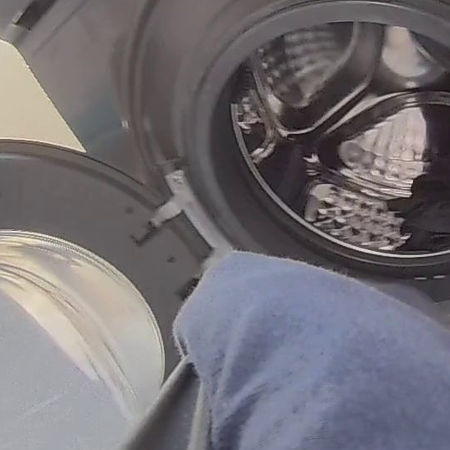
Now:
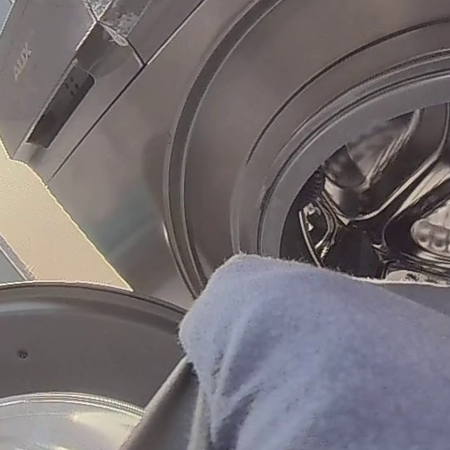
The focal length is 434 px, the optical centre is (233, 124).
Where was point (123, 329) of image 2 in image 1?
[82, 181]
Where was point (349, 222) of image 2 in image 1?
[287, 134]
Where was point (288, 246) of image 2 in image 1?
[218, 129]
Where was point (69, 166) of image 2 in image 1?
[48, 46]
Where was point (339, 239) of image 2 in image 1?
[276, 149]
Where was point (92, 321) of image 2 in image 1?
[54, 173]
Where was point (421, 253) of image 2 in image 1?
[345, 170]
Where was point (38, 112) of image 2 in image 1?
[27, 0]
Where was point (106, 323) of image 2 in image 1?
[69, 175]
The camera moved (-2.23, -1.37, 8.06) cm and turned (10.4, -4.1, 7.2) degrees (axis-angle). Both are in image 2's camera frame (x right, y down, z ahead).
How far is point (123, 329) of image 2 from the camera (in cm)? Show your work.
In image 1: (82, 181)
Lens distortion: too large to triangulate
Depth by eye ≈ 30.7 cm
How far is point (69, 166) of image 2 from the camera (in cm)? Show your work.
In image 1: (48, 46)
Lens distortion: too large to triangulate
Depth by eye ≈ 36.5 cm
